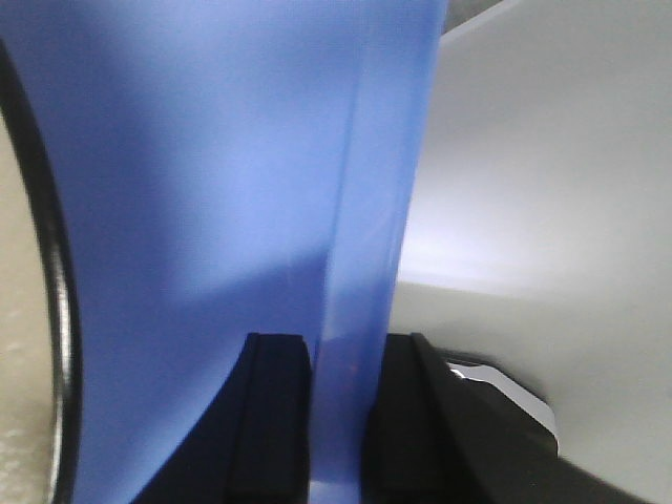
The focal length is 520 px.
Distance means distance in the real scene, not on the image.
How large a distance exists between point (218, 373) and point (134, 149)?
0.071 m

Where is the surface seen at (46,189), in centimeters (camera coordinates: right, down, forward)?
(-7.2, -1.1, 12.9)

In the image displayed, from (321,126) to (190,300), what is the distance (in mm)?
65

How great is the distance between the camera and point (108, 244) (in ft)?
0.492

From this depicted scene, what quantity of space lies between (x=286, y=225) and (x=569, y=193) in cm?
82.8

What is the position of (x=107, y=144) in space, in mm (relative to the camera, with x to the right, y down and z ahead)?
(-64, -25, 147)

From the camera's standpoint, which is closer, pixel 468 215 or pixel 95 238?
pixel 95 238

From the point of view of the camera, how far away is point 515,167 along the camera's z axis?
877 mm

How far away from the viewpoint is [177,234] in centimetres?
15.3

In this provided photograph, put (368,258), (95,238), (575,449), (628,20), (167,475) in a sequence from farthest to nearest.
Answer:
1. (575,449)
2. (628,20)
3. (95,238)
4. (368,258)
5. (167,475)

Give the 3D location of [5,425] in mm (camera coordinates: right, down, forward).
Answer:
(-85, 49, 134)

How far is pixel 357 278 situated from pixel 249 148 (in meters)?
0.056

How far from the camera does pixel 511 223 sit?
90.7 cm

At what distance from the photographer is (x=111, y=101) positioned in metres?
0.145

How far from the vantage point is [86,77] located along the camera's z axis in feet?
0.468

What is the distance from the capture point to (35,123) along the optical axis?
13.5 centimetres

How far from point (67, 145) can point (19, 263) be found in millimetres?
36

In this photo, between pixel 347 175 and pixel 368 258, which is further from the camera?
pixel 347 175

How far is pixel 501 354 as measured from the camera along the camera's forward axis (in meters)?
1.013

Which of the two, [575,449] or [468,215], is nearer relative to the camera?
[468,215]

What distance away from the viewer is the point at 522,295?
91.7 centimetres

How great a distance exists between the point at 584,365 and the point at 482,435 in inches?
39.52

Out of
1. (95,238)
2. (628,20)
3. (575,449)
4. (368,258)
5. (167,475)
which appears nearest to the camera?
(167,475)
